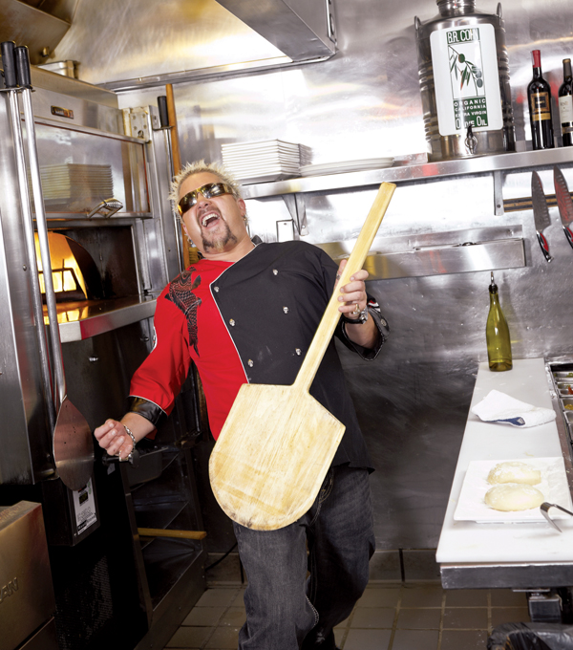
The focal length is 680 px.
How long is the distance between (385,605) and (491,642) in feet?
5.39

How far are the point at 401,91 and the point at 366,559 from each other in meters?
1.89

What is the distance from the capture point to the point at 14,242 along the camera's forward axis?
1955mm

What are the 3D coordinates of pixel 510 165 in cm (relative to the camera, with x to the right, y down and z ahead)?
(84, -60, 257)

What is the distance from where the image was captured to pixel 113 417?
2.58 meters

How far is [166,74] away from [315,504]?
207cm

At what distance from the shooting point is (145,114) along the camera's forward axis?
2945 millimetres

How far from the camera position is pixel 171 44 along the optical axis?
309cm

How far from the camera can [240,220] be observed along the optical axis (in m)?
2.36

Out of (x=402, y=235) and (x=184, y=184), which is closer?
(x=184, y=184)

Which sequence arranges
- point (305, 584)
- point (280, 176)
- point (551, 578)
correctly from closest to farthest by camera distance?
point (551, 578), point (305, 584), point (280, 176)

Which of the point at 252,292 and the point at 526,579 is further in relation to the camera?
the point at 252,292

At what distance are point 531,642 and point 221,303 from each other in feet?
4.18

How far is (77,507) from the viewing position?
6.89ft

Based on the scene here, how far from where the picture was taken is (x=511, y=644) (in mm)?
1350

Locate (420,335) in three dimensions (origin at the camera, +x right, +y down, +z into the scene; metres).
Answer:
(0.59, 0.04, 3.00)

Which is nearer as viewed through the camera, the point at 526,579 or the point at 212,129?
the point at 526,579

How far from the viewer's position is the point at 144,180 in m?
2.95

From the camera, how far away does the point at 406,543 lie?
3133 mm

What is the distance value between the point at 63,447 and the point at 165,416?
1.20 ft

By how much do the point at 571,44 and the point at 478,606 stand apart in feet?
7.49

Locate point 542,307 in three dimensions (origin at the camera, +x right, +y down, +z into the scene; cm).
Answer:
(108, -7, 288)

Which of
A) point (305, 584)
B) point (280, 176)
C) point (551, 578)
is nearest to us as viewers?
point (551, 578)
